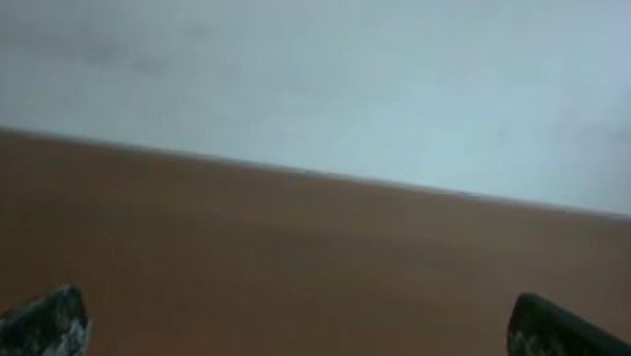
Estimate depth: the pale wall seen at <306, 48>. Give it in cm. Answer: That's 57.3 centimeters.
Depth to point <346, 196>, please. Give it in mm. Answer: Roughly 605 millimeters.
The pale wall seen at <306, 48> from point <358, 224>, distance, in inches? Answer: I get 9.4 inches.
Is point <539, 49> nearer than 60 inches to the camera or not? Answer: yes
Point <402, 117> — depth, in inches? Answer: Estimated at 24.9 inches.
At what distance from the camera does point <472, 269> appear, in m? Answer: Somewhere near 0.509 meters.
